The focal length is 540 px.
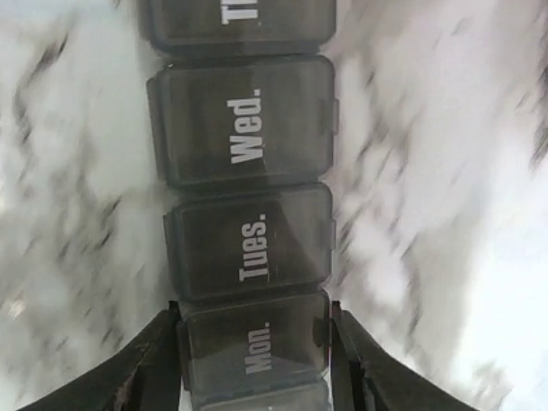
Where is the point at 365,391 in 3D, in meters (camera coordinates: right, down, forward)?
(0.015, 0.032, 0.088)

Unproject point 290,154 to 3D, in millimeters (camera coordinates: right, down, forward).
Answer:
(4, -11, 122)

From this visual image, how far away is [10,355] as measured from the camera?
149 millimetres

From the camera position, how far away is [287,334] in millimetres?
137

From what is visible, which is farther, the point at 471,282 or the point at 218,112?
the point at 471,282

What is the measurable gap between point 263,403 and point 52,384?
64 mm

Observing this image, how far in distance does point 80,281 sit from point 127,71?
0.189 feet

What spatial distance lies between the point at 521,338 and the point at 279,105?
12.7cm

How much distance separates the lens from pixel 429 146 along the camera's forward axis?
0.495 feet

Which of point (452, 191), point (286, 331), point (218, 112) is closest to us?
point (218, 112)

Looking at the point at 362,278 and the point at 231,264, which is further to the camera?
the point at 362,278

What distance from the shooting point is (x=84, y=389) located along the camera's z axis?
0.289 feet

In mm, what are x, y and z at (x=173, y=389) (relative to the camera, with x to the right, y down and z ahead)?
(-24, 44, 124)

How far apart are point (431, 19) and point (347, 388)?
0.09 m

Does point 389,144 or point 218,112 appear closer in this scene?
point 218,112

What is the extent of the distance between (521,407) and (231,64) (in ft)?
0.55

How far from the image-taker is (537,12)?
14.3 cm

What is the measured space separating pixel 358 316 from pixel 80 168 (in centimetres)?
9.2

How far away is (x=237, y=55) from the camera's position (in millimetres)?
113

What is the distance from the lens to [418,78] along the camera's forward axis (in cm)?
14.4

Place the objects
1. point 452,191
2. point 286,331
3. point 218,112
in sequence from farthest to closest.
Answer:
point 452,191 → point 286,331 → point 218,112

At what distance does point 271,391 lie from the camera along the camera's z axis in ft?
0.46

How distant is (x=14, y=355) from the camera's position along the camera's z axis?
0.15 meters
